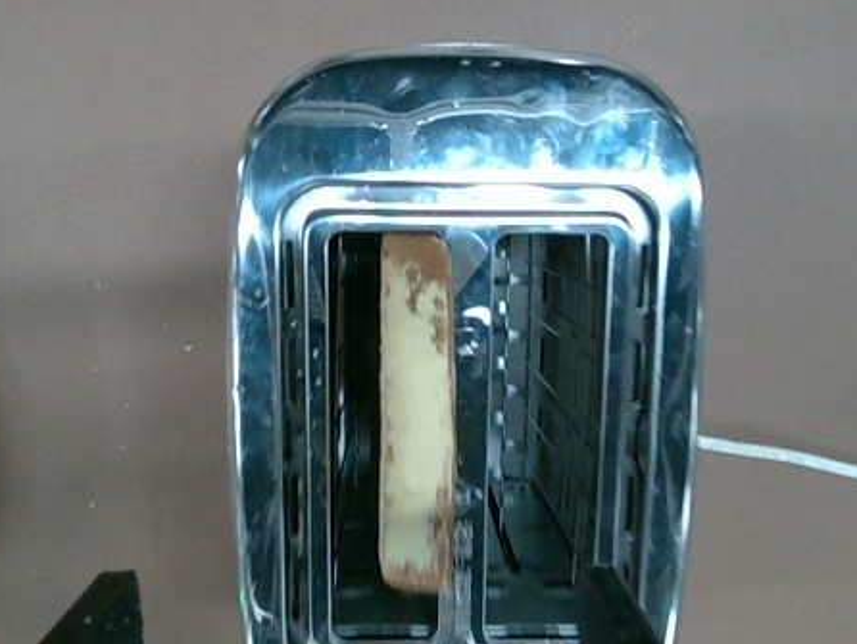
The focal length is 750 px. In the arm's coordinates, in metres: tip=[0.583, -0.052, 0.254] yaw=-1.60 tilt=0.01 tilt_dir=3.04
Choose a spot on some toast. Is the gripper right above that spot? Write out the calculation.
Toast: at (417, 416)
Spot straight below the gripper: (373, 474)
Error right in the picture ≈ 0.014 m
Error up in the picture ≈ 0.024 m
Picture right, in the arm's axes = (cos(yaw), sin(yaw)) = (cos(-1.60), sin(-1.60)) = (-0.029, -1.000)
Picture up, in the arm's axes = (-sin(yaw), cos(yaw)) = (1.000, -0.029)
Move = error right · picture right + error up · picture up = 0.014 · (-0.029, -1.000) + 0.024 · (1.000, -0.029) = (0.024, -0.015) m
New position = tip + move = (0.583, -0.052) + (0.024, -0.015) = (0.607, -0.067) m
Distance to move = √(0.024² + (-0.015)²) = 0.028 m
Lined up (within 0.02 m)? 0.028 ≥ 0.02, so no
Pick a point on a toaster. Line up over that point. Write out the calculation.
Toaster: at (287, 231)
Spot straight below the gripper: (373, 474)
Error right in the picture ≈ -0.024 m
Error up in the picture ≈ 0.075 m
Picture right, in the arm's axes = (cos(yaw), sin(yaw)) = (cos(-1.60), sin(-1.60)) = (-0.029, -1.000)
Picture up, in the arm's axes = (-sin(yaw), cos(yaw)) = (1.000, -0.029)
Move = error right · picture right + error up · picture up = -0.024 · (-0.029, -1.000) + 0.075 · (1.000, -0.029) = (0.076, 0.022) m
New position = tip + move = (0.583, -0.052) + (0.076, 0.022) = (0.659, -0.030) m
Distance to move = √(0.076² + 0.022²) = 0.079 m
Lined up to begin with (within 0.02 m)? 0.079 ≥ 0.02, so no
